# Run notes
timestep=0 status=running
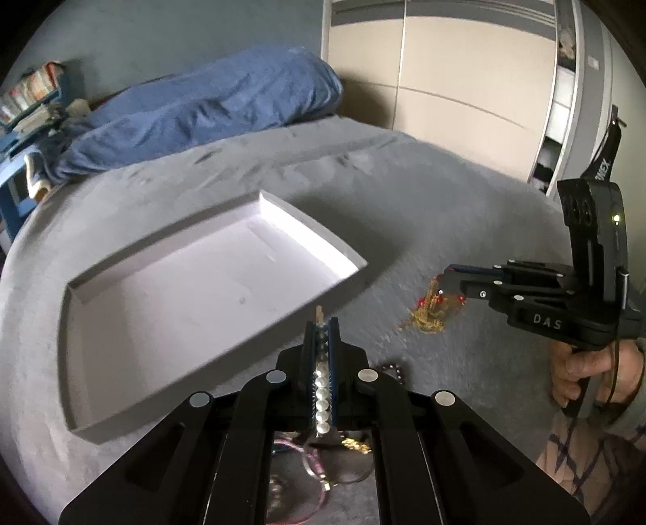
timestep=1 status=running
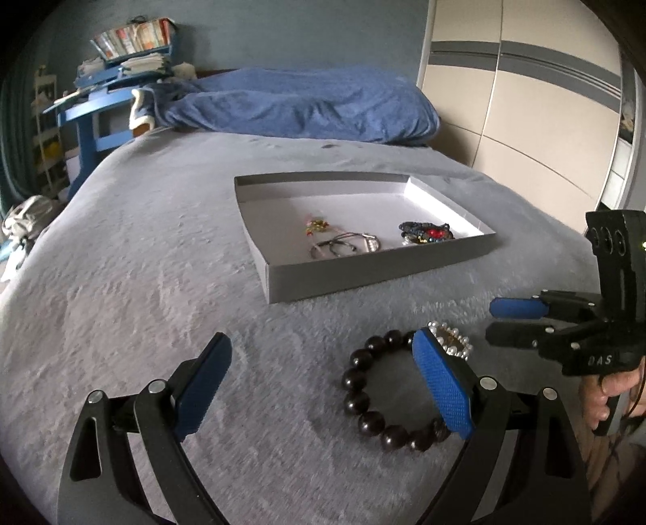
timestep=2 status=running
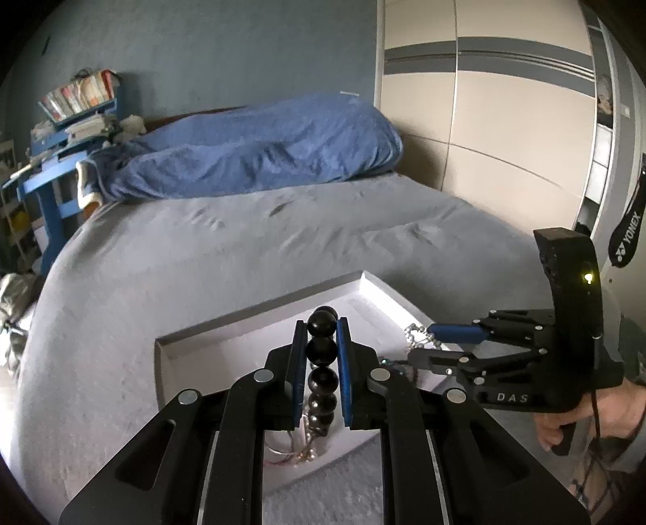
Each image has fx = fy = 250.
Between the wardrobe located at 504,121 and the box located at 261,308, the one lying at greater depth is the wardrobe.
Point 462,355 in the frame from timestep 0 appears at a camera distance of 18 cm.
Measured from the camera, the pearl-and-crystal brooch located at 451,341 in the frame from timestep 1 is 16 cm away.
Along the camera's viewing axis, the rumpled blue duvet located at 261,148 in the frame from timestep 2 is 87 cm out.
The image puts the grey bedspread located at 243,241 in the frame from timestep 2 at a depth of 49 cm.
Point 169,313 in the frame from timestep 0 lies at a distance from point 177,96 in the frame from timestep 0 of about 103 cm.
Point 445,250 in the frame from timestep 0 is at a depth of 29 cm.
